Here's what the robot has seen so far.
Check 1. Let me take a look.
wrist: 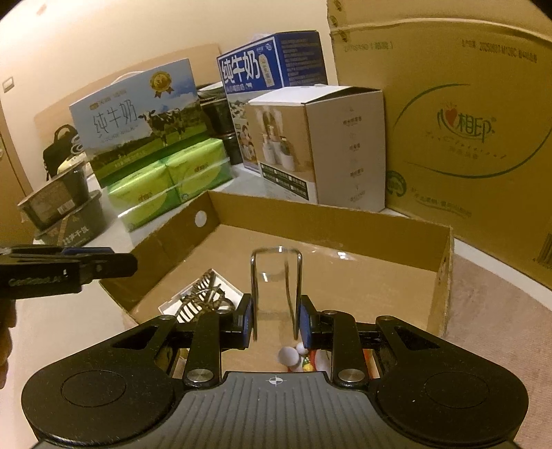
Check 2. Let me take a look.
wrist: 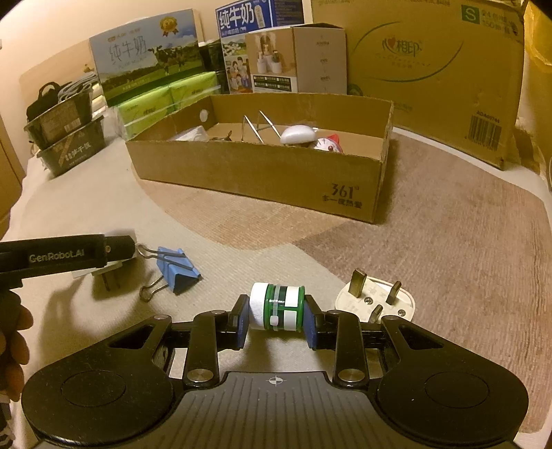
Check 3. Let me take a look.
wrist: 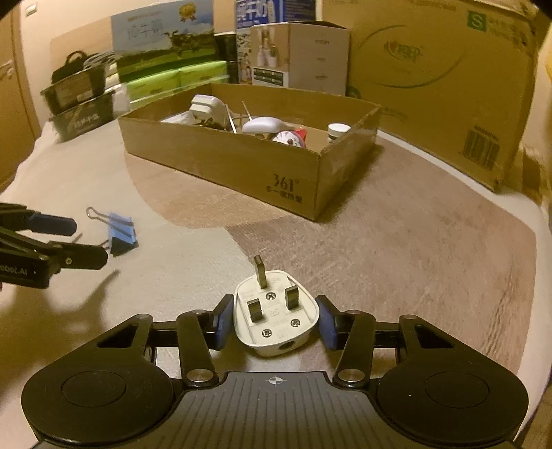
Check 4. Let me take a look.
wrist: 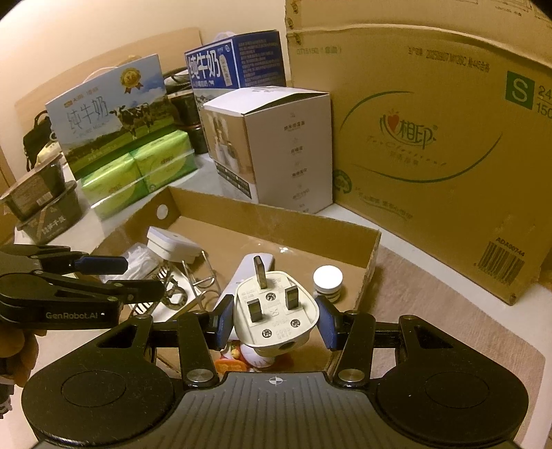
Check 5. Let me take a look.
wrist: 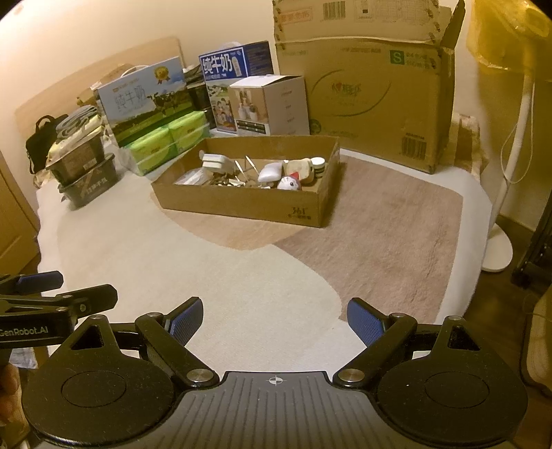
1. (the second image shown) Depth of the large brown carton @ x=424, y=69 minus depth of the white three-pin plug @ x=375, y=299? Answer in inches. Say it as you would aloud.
Six inches.
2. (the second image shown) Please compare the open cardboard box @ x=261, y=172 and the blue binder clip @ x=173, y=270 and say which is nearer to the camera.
The blue binder clip.
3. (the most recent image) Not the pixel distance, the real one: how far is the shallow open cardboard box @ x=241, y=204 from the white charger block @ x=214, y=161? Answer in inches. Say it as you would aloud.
Six inches.
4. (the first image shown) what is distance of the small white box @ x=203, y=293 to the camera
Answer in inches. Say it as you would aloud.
Twelve inches.
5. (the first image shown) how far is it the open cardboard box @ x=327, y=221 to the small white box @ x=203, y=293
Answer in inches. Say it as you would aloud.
Seven inches.
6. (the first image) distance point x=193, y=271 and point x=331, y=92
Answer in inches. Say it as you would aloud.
Eleven inches.
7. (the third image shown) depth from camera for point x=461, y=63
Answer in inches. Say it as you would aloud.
Nine inches.
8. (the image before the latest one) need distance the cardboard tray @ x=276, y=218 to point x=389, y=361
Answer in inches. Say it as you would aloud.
Eight inches.
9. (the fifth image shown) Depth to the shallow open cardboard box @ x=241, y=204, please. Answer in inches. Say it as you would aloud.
Seventeen inches.
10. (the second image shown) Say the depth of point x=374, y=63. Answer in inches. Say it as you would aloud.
Fourteen inches.
